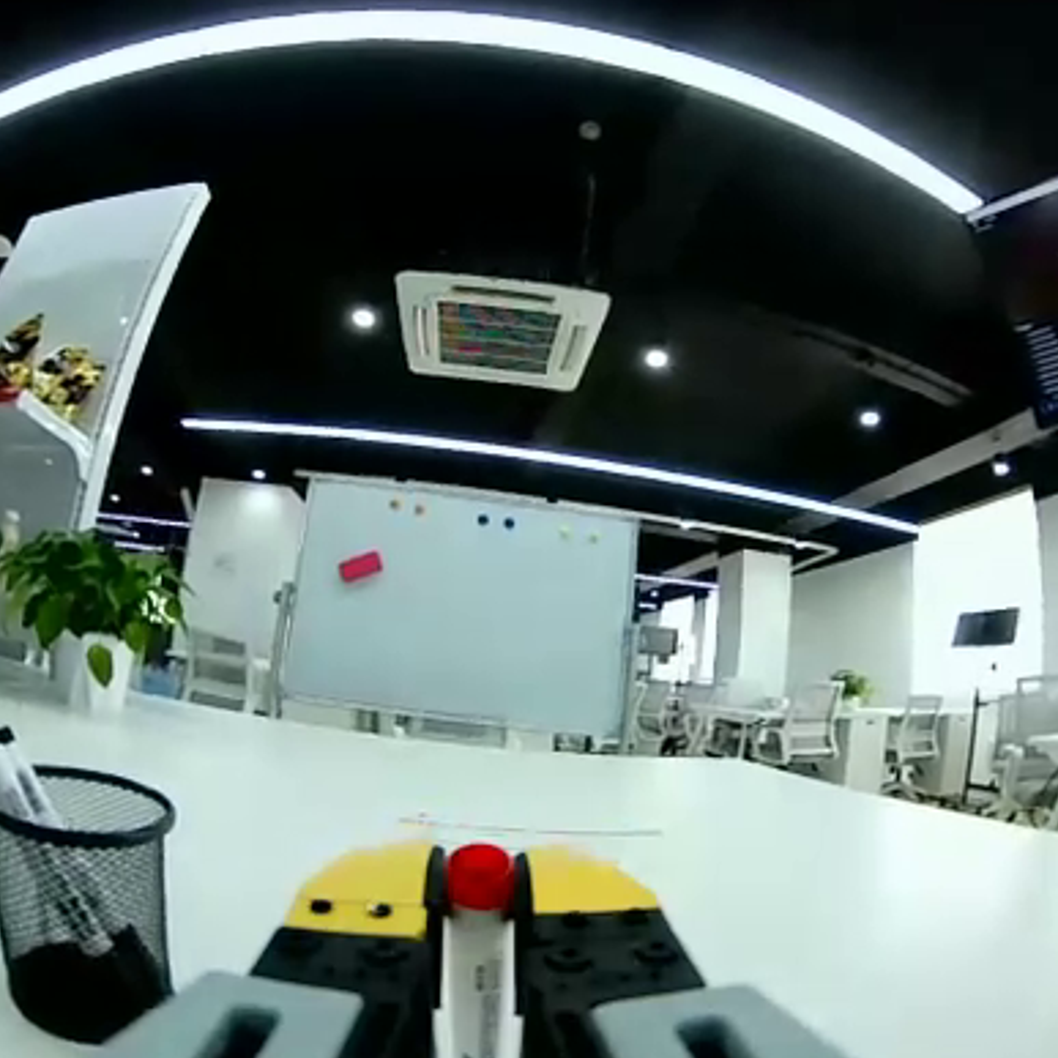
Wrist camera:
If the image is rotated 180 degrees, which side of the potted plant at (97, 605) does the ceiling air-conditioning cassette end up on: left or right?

left

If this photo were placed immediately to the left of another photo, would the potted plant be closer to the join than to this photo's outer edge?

no

